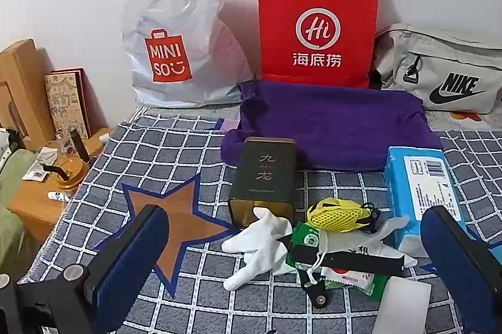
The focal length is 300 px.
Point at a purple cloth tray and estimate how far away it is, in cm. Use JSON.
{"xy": [330, 125], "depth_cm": 56.5}
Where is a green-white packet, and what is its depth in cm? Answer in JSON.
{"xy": [350, 279], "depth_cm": 29.0}
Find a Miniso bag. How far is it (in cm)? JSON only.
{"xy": [175, 32], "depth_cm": 47.4}
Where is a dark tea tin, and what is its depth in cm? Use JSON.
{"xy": [264, 178], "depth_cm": 37.0}
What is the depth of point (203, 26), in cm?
48.0
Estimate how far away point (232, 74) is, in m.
0.579
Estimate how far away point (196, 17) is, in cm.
47.2
